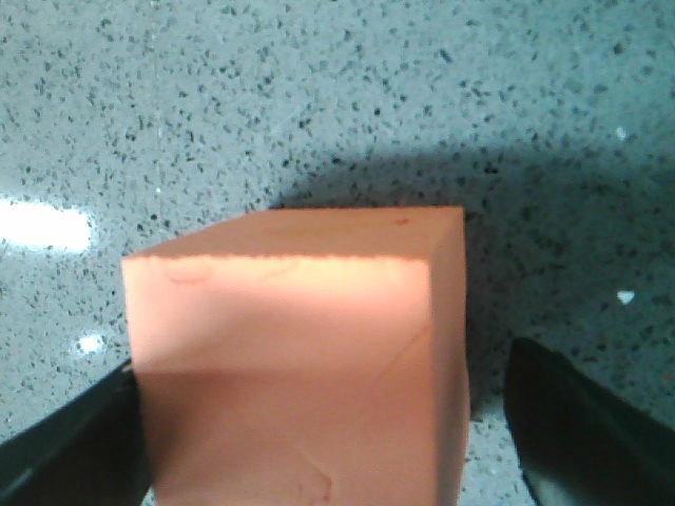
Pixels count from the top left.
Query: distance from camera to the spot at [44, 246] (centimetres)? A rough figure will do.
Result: 19cm
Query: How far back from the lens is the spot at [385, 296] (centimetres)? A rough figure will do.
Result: 8cm
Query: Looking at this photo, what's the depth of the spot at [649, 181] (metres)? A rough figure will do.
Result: 0.12m
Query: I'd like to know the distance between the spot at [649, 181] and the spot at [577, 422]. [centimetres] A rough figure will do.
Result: 6cm
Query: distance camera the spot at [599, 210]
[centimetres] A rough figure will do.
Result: 12cm
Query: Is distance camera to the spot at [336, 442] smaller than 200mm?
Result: Yes
